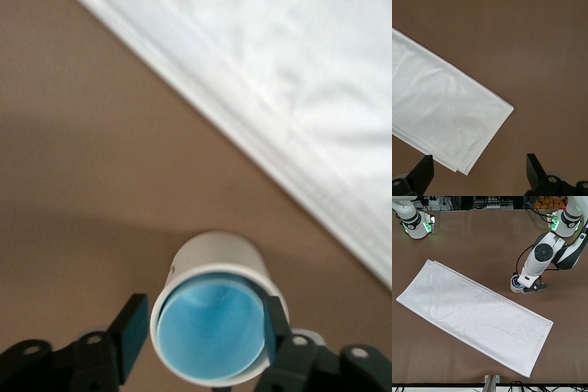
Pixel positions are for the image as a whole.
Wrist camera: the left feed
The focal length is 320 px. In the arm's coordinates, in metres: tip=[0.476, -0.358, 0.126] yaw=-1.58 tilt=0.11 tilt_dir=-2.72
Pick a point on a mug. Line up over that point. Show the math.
Mug: at (215, 251)
Where the gripper would land: (206, 277)
Gap right in the picture ≈ 0.007 m
Gap up in the picture ≈ 0.008 m
Picture right, in the arm's axes = (cos(yaw), sin(yaw)) = (cos(-1.58), sin(-1.58)) = (-0.009, -1.000)
Picture up, in the arm's axes = (-sin(yaw), cos(yaw)) = (1.000, -0.009)
Move = gap right * picture right + gap up * picture up = 0.007 * (-0.009, -1.000) + 0.008 * (1.000, -0.009) = (0.008, -0.007) m
New position = tip + move = (0.476, -0.358) + (0.008, -0.007) = (0.484, -0.365) m
Length of the move = sqrt(0.008^2 + (-0.007)^2) = 0.011 m
Lined up to begin with (within 0.02 m)? 0.011 < 0.02, so yes
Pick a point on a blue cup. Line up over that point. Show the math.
Blue cup: at (207, 331)
Where the gripper would land: (206, 277)
Gap right in the picture ≈ -0.002 m
Gap up in the picture ≈ -0.064 m
Picture right, in the arm's axes = (cos(yaw), sin(yaw)) = (cos(-1.58), sin(-1.58)) = (-0.009, -1.000)
Picture up, in the arm's axes = (-sin(yaw), cos(yaw)) = (1.000, -0.009)
Move = gap right * picture right + gap up * picture up = -0.002 * (-0.009, -1.000) + (-0.064) * (1.000, -0.009) = (-0.064, 0.003) m
New position = tip + move = (0.476, -0.358) + (-0.064, 0.003) = (0.412, -0.355) m
Length of the move = sqrt((-0.064)^2 + 0.003^2) = 0.064 m
Lined up to begin with (within 0.02 m)? 0.064 >= 0.02, so no
